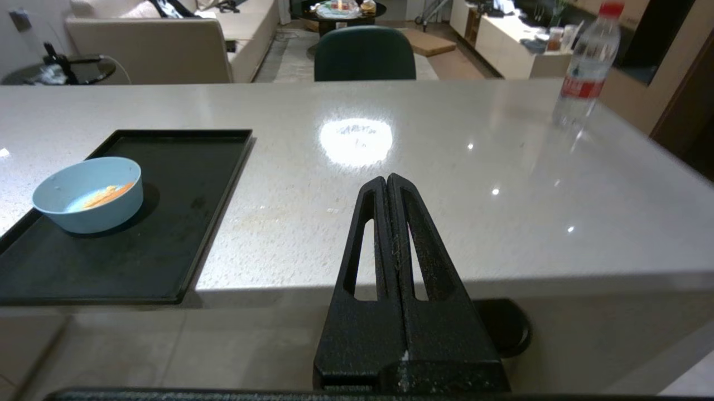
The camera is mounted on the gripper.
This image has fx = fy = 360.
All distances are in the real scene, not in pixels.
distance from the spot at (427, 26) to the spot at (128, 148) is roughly 469.8 cm
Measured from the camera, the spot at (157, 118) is 70.8 cm away.
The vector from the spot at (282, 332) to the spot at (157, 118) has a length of 89.8 cm.
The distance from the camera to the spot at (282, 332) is 132.1 cm.
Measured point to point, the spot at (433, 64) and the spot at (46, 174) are 351.4 cm apart.
